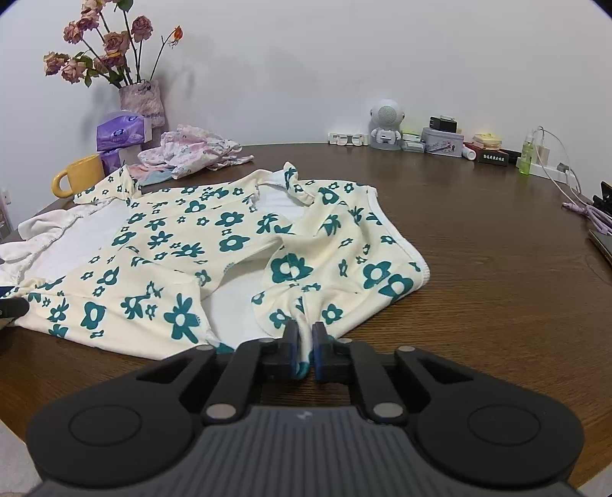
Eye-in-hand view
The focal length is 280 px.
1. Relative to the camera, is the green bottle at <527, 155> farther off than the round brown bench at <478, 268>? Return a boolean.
True
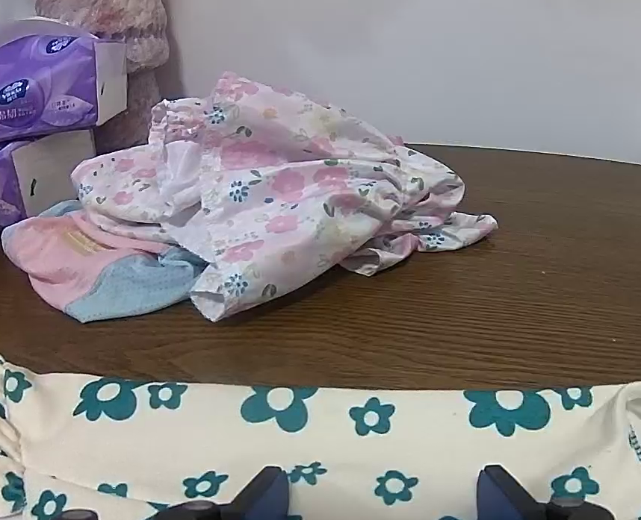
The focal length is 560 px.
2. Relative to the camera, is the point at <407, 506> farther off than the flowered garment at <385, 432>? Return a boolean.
False
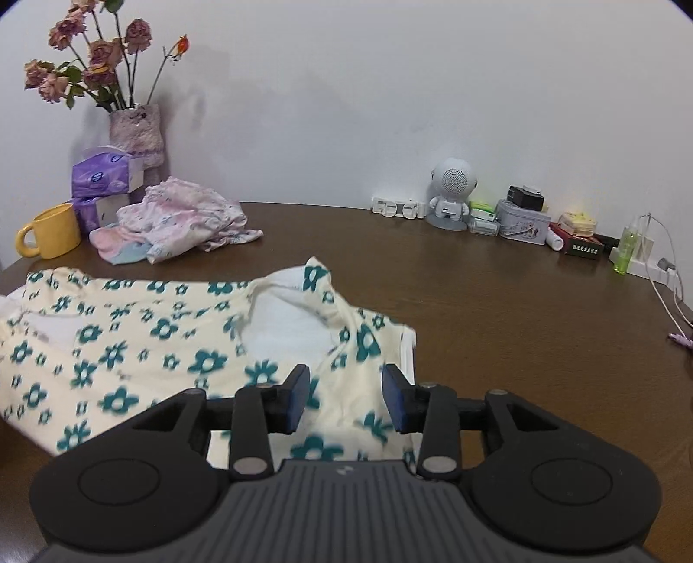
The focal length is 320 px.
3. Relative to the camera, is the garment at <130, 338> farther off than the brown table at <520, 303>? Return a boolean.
False
